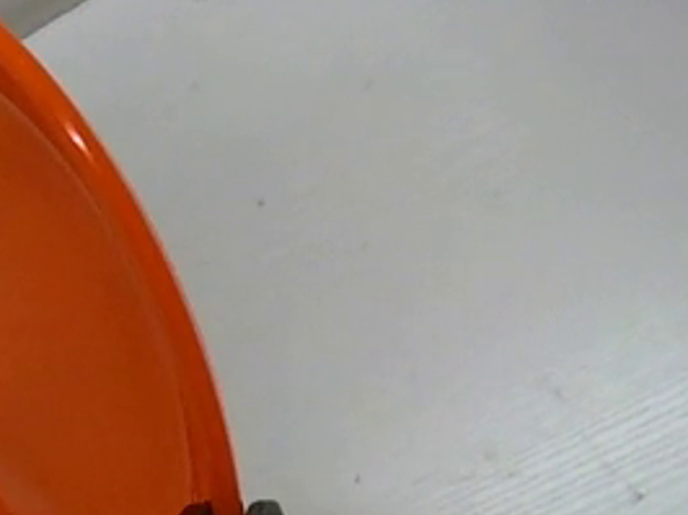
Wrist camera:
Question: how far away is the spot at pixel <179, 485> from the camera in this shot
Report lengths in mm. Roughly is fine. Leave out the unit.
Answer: 170

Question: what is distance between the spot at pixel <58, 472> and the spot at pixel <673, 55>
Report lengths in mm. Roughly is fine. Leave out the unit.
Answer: 423

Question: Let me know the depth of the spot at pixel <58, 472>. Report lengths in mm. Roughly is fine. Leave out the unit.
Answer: 192

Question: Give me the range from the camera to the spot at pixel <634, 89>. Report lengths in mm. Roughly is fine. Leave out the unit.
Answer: 524

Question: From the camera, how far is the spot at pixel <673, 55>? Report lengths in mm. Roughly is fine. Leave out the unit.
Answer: 528

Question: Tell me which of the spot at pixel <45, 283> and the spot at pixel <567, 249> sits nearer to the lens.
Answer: spot at pixel <45, 283>

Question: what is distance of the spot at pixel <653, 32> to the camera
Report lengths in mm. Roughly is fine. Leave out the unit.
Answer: 535

